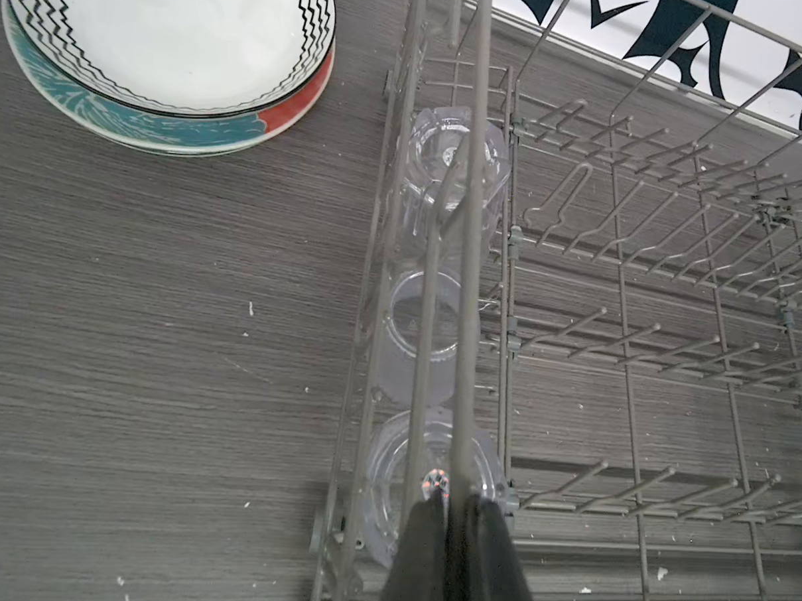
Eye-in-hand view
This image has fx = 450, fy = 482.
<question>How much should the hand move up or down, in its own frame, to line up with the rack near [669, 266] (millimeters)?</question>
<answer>down: 111 millimeters</answer>
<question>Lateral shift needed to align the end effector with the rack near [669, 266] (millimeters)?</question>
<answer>right: 234 millimeters</answer>
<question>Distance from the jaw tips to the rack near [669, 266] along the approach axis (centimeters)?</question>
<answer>approx. 35.6 centimeters</answer>
